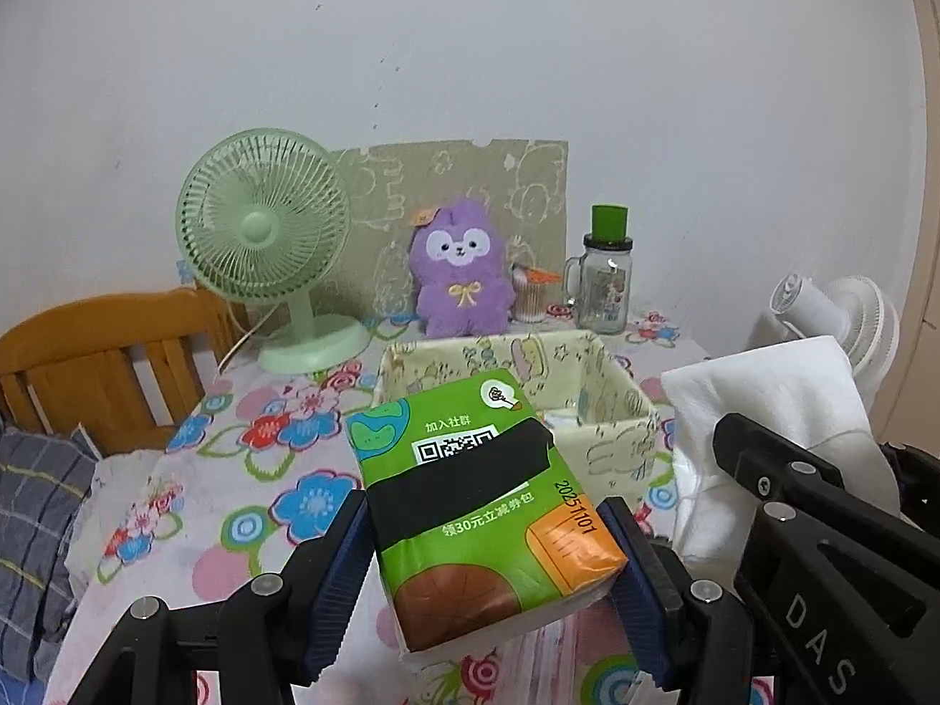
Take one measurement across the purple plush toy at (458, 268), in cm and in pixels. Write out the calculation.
Physical size ≈ 13.2 cm
Edges: (414, 275), (505, 262)
Apparent size = √((505 - 414)² + (275 - 262)²) = 92 px
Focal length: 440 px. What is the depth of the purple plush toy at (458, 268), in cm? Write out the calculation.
Distance = focal length · physical size / apparent size = 440 · 13.2 / 92 = 63.1 cm
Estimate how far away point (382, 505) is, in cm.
10.3
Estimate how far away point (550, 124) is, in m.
0.603
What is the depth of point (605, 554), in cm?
8.9
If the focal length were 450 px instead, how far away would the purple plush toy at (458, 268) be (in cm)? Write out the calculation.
Distance = focal length · physical size / apparent size = 450 · 13.2 / 92 = 64.6 cm
